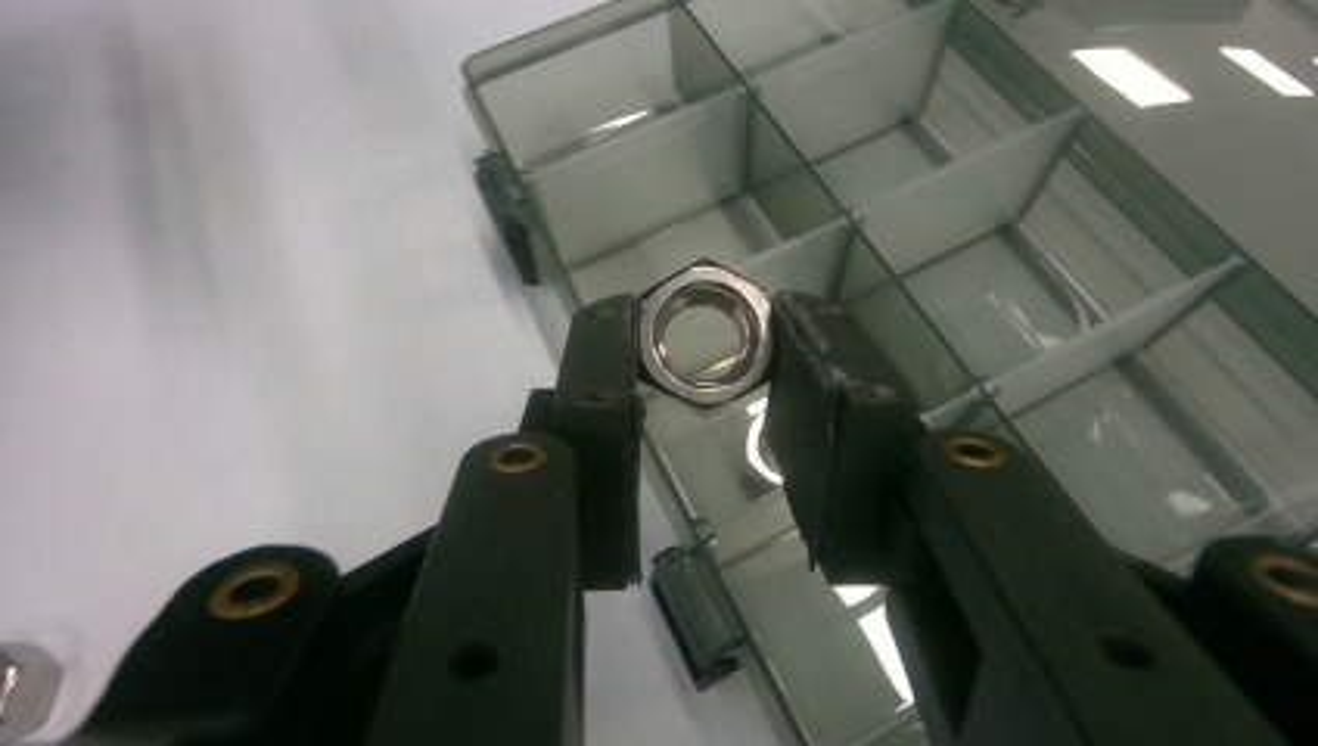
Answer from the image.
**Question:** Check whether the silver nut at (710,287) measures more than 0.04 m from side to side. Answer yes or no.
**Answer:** No.

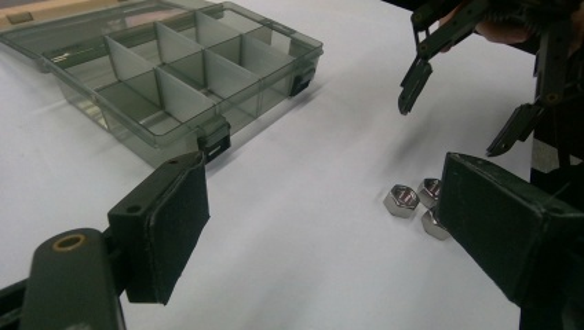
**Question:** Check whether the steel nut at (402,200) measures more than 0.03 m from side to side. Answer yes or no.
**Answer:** No.

